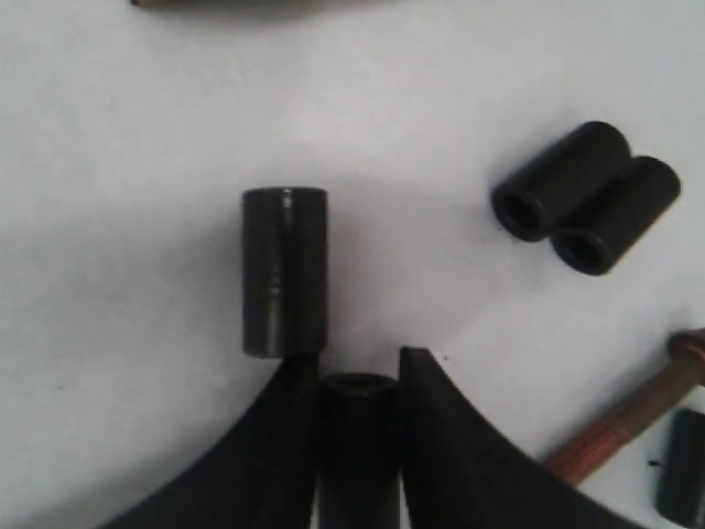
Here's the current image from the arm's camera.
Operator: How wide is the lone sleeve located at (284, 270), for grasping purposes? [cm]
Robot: roughly 1.7 centimetres
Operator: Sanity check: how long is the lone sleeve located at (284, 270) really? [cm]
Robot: 3.3 centimetres or so.
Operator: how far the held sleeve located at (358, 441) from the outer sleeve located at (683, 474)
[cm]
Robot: Straight line: 11.1 centimetres.
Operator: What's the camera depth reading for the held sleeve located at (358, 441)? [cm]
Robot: Estimated at 10.3 centimetres.
